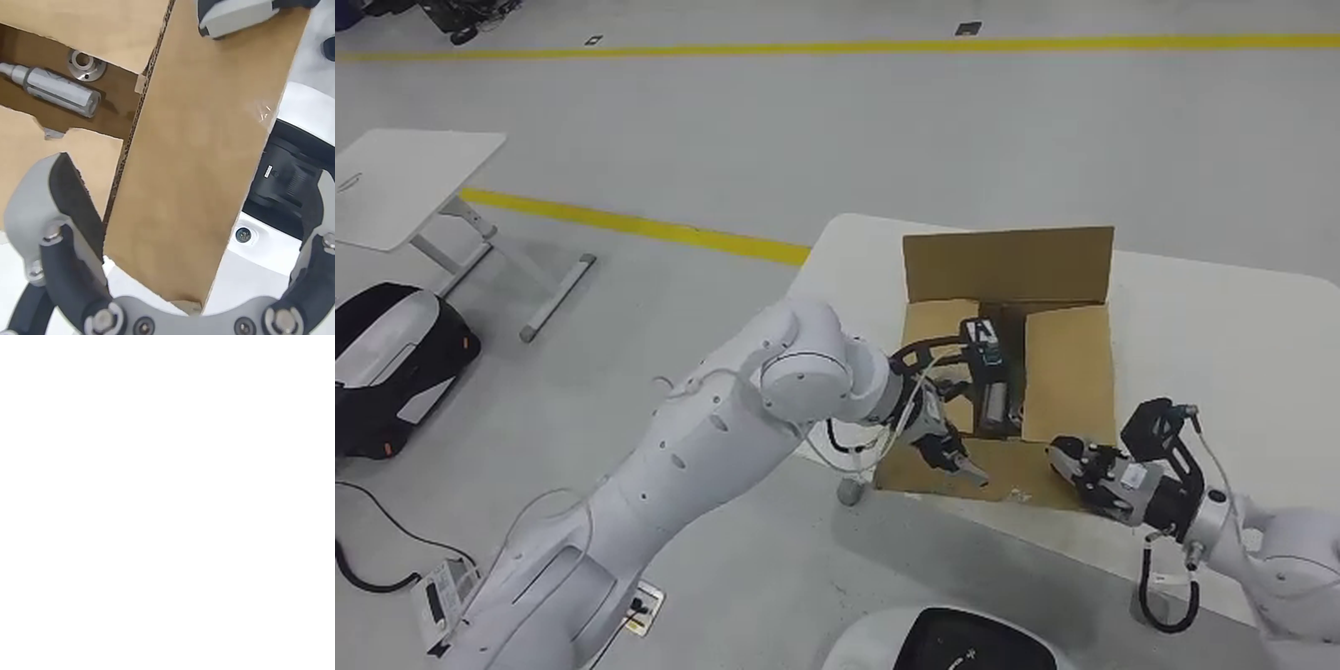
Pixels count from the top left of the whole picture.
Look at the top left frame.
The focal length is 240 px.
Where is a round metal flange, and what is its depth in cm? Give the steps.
Pixel: (84, 62)
Edge pixels: (68, 62), (102, 75)
Apparent size = √((102 - 68)² + (75 - 62)²) = 36 px
Real size ≈ 5.4 cm
Depth = focal length · real size / apparent size = 240 · 5.4 / 36 = 36.0 cm
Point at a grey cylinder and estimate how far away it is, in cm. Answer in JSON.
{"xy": [46, 87], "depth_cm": 30.1}
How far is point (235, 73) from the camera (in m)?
0.183
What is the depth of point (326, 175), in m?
0.109
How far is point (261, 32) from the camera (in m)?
0.172
